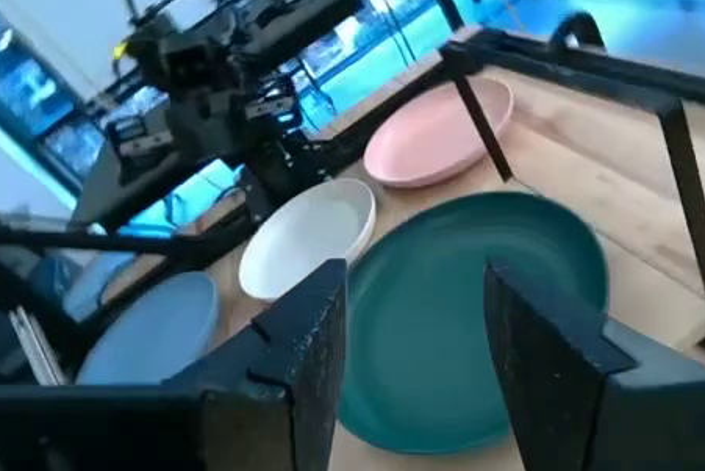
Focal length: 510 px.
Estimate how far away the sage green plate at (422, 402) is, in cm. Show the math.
Physical span ≈ 19.3 cm
Edges: (363, 439), (544, 199)
Span in pixels = √((544 − 363)² + (439 − 199)²) = 301 px
Distance = focal length × physical span ÷ span in pixels = 510 × 19.3 ÷ 301 = 32.7 cm
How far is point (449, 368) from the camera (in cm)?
32.2
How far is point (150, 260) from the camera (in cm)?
78.4
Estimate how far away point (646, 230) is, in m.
0.383
